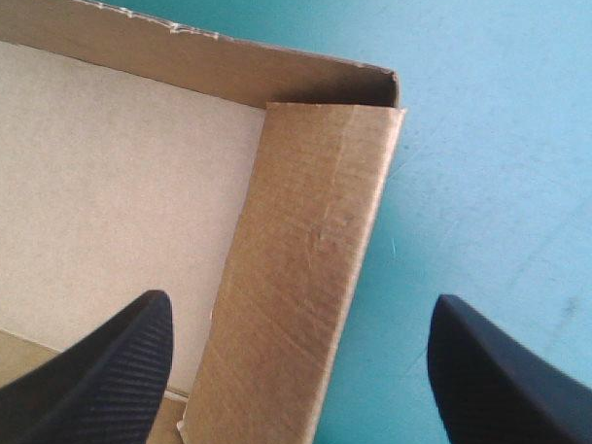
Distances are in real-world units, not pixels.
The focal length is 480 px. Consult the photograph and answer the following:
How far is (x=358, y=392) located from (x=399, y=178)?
123mm

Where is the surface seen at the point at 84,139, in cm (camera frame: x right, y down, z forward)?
(-13.1, -5.1, 29.7)

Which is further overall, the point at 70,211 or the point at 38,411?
the point at 70,211

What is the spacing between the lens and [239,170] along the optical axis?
0.28 meters

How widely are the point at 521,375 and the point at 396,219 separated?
0.19 m

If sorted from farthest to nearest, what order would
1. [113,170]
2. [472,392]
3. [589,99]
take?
[113,170] → [589,99] → [472,392]

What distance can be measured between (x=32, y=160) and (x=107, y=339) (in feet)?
0.83

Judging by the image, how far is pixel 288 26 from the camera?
274 mm

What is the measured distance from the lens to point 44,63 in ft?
0.97

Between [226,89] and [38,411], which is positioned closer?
[38,411]

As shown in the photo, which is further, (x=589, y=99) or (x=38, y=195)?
(x=38, y=195)

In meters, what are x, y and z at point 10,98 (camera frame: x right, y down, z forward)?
(-0.180, -0.078, 0.303)

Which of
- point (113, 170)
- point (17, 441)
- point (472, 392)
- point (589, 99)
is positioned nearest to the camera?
point (17, 441)

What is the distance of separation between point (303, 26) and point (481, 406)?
234mm

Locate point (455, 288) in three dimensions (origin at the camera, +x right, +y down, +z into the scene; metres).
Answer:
(0.087, 0.036, 0.266)

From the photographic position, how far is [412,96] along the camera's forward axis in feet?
0.87

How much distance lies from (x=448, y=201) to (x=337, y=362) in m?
0.11

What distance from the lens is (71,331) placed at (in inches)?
11.93

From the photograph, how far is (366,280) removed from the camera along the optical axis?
10.78 inches

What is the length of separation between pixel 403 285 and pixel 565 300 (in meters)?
0.08

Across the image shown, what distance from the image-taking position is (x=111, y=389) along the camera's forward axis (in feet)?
0.29

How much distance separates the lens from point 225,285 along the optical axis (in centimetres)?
27.4

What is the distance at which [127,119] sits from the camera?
0.29 metres
